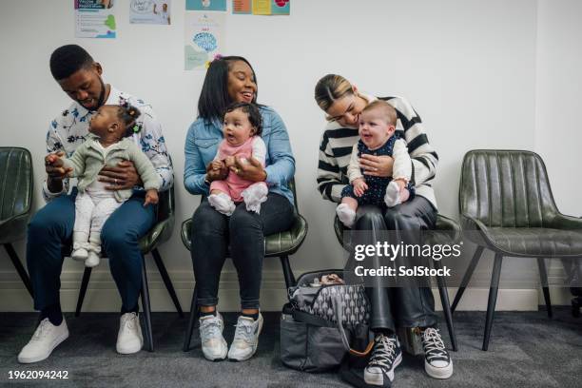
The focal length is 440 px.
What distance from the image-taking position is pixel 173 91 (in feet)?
7.97

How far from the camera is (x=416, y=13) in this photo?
2404mm

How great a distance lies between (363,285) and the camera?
1.60m

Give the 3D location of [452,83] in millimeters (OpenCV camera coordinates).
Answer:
(889, -611, 2422)

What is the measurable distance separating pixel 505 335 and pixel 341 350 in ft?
2.99

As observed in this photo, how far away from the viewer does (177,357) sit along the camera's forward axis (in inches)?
68.7

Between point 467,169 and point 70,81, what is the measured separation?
1.97 metres

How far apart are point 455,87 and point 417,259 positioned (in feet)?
4.08

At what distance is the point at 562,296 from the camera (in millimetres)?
2467

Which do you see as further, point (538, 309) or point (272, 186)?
point (538, 309)

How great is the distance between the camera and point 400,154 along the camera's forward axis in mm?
1731

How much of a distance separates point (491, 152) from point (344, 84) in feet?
3.40

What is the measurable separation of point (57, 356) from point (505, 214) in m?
2.20

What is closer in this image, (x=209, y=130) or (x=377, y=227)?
(x=377, y=227)

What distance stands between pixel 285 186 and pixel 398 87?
3.00ft

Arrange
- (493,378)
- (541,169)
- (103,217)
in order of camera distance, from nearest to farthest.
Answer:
(493,378) → (103,217) → (541,169)

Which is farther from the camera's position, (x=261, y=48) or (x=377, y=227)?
(x=261, y=48)

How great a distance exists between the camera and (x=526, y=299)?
2412mm

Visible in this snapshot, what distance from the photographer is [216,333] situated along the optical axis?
169cm

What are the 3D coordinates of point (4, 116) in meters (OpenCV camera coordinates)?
(-1.60, -0.43, 2.45)

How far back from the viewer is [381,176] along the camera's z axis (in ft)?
5.74

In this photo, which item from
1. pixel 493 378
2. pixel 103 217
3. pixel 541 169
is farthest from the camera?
pixel 541 169

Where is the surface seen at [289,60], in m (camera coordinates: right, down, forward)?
(-0.01, -0.74, 2.42)
